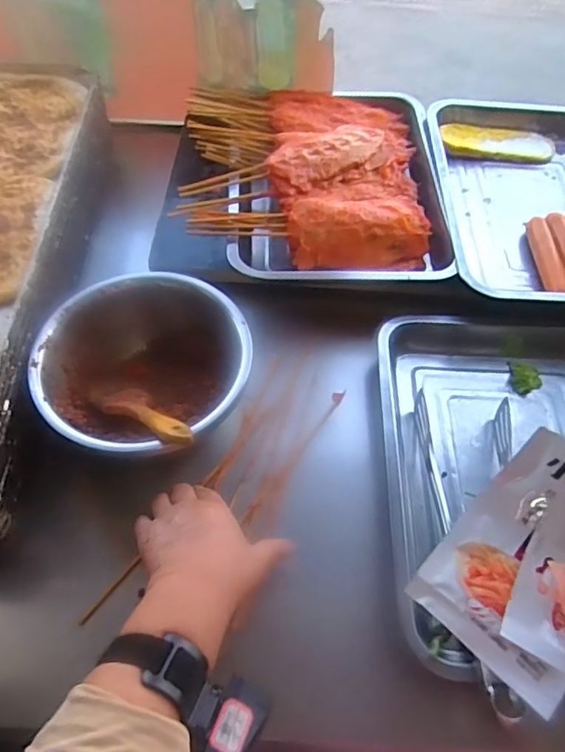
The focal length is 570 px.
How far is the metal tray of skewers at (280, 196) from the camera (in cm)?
70.4
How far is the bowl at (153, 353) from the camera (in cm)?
54.2
